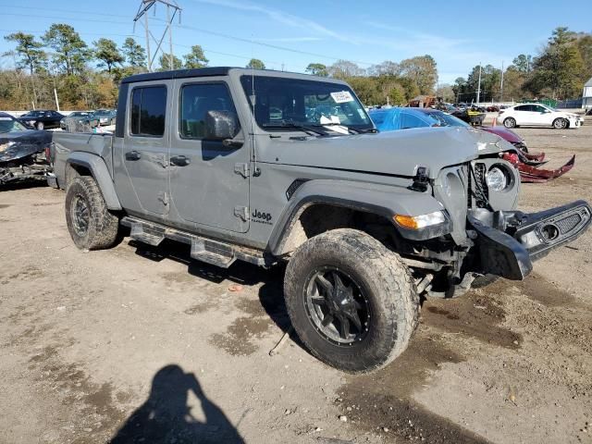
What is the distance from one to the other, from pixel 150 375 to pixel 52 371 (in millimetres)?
711

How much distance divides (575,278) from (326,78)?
3.25 m

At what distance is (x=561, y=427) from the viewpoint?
265 cm

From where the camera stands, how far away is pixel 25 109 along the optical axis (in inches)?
2272

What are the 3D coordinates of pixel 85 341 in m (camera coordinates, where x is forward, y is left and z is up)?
(3.69, 1.67, -0.95)

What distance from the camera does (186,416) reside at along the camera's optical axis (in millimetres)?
2807

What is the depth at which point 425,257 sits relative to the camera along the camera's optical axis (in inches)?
130

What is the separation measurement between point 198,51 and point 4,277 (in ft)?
217

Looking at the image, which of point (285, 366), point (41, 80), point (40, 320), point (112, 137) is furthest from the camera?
point (41, 80)

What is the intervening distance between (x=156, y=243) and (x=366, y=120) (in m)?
2.40

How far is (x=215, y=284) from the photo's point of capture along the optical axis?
16.0ft

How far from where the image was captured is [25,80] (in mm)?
61469

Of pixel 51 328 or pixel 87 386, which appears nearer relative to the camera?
pixel 87 386

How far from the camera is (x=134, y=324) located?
3988mm

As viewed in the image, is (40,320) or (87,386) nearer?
(87,386)

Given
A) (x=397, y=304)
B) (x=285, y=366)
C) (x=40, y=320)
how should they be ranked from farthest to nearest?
(x=40, y=320) → (x=285, y=366) → (x=397, y=304)

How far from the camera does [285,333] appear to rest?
3.75m

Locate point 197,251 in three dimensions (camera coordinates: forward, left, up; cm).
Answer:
(409, 87, -26)

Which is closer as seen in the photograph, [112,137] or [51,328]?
[51,328]

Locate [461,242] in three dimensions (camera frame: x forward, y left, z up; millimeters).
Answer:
(3004, -1067, -135)

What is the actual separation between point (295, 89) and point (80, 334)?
274cm

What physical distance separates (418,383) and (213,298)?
2.18m

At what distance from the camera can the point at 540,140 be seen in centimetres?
2045
